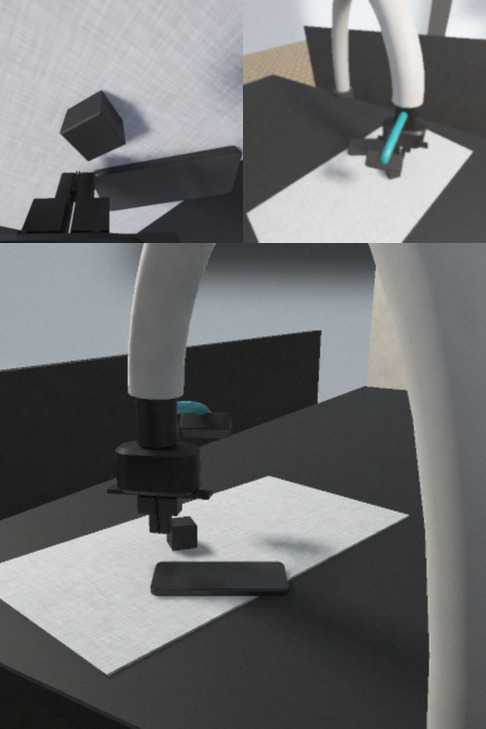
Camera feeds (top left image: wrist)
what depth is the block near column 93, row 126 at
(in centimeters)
10.8 cm
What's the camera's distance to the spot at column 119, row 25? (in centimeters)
10.6 cm
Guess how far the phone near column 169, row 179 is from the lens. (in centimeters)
17.8 cm
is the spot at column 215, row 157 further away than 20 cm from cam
no
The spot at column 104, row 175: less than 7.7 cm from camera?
no
